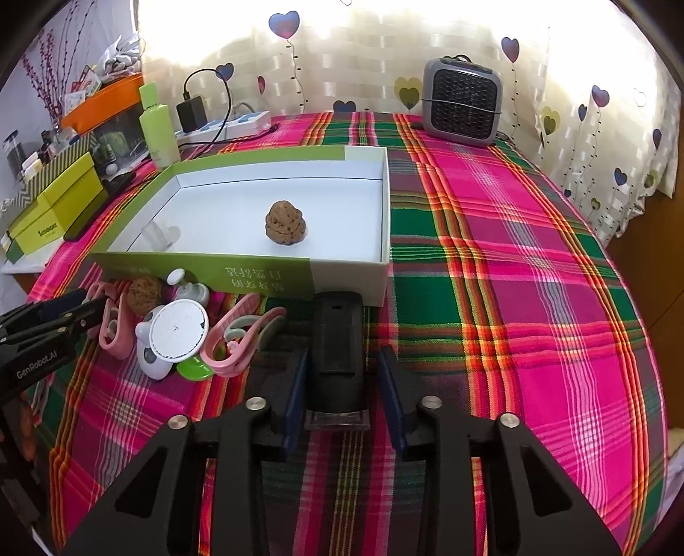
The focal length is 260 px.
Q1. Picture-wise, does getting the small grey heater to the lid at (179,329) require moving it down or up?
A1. down

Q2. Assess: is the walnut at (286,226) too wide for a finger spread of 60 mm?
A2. no

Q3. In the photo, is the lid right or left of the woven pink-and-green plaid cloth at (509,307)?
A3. left

